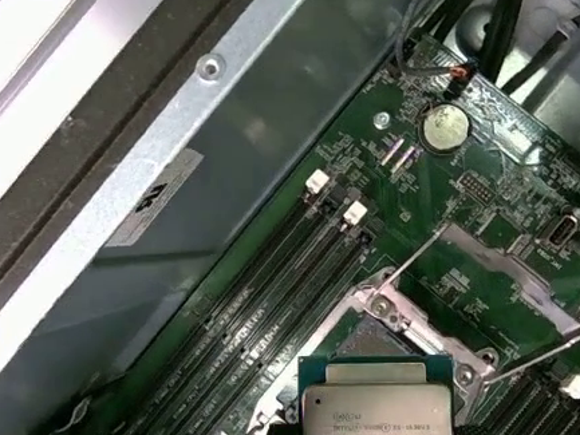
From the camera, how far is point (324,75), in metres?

approx. 0.182 m

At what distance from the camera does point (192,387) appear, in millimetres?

approx. 240 mm

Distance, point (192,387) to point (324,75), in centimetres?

approx. 14.8 cm

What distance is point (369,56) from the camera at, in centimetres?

approx. 21.8 cm

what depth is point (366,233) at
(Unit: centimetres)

approx. 21.9 cm

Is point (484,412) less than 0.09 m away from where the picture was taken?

no

